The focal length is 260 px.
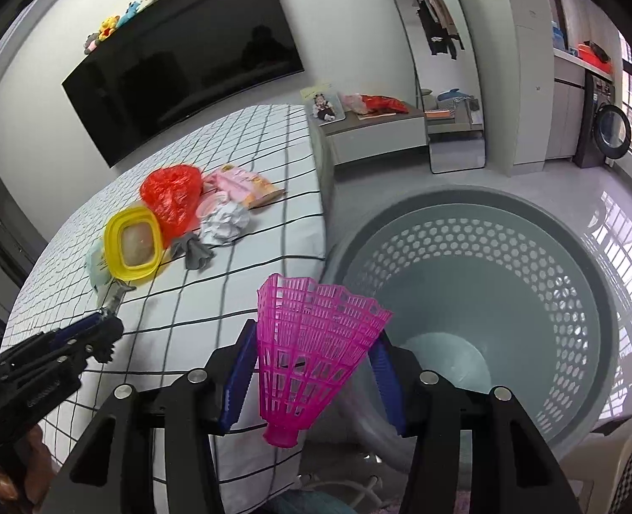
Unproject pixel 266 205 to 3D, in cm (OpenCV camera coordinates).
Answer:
(-4.6, -4.9, 23.9)

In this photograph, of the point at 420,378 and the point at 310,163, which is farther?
the point at 310,163

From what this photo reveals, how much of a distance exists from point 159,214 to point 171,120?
1415mm

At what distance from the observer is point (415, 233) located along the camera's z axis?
261 millimetres

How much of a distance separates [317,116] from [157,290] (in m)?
1.373

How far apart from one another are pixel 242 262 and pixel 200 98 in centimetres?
143.5

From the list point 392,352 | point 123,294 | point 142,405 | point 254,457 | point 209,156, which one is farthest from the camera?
point 209,156

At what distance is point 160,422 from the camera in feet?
0.191

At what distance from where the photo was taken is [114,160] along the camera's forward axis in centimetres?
126.0

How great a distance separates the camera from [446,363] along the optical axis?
0.341 metres

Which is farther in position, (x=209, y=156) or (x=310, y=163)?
(x=209, y=156)

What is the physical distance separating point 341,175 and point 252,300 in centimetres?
153.8

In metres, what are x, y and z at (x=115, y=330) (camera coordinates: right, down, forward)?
(-0.145, 0.051, 0.139)

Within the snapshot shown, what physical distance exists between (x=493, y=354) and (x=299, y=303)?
362 millimetres

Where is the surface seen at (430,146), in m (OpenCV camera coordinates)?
(0.672, -0.655, 1.316)

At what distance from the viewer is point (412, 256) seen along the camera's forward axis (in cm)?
28.0

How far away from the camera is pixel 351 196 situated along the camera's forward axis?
1.411m

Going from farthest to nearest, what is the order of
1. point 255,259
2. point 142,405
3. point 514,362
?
point 514,362, point 255,259, point 142,405

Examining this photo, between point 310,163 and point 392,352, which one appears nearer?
point 392,352

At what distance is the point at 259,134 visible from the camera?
409mm

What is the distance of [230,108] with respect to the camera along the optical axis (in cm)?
126.8

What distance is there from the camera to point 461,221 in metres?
0.250

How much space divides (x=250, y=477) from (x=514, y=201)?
0.329m
